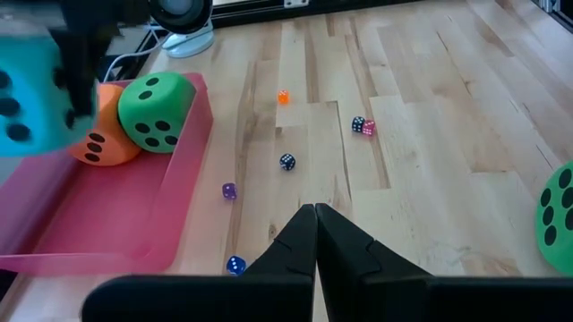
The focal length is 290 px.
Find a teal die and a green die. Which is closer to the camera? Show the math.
Teal die: pixel (40, 126), depth: about 21.1 cm
Green die: pixel (156, 99), depth: about 33.8 cm
Comparison: 21.1 < 33.8
Answer: teal die
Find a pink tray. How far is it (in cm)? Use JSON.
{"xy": [92, 218], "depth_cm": 33.9}
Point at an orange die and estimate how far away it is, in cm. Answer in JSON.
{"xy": [106, 148], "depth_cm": 36.0}
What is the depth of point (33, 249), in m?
0.321
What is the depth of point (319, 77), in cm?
45.3
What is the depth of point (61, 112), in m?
0.219
